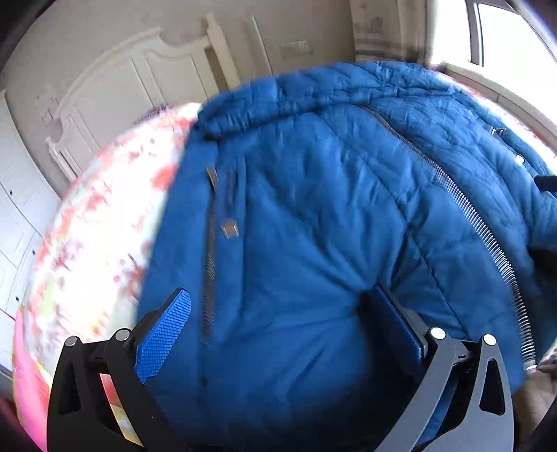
### Is point column 115, row 218 or point column 305, row 279 the nearer one?
Point column 305, row 279

### what depth is point column 100, row 205 at
(Unit: cm) Round it. Say it as you would aloud.
Twenty-two centimetres

### Which one is deeper in the image, point column 149, row 278 or point column 374, row 120?
Point column 374, row 120

### Does the camera see point column 391, row 368 at a greater distance than point column 399, row 137? (Y/N)
N

